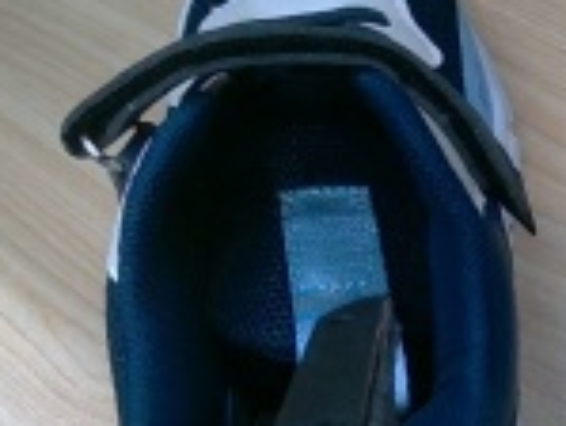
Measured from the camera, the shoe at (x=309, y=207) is 18.3 cm away.
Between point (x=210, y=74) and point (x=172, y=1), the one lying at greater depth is point (x=172, y=1).
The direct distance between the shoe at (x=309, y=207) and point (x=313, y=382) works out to 10.1 cm.
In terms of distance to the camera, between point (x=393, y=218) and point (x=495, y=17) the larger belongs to point (x=495, y=17).
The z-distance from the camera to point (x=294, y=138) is 19.4 cm.
